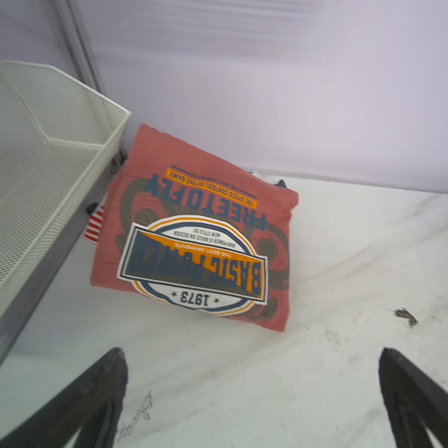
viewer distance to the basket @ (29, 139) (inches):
12.4
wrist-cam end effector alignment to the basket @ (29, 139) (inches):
left: 11.4, up: 1.3
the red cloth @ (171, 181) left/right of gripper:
left
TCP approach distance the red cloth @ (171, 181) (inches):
9.7
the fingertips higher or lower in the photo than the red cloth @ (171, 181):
lower
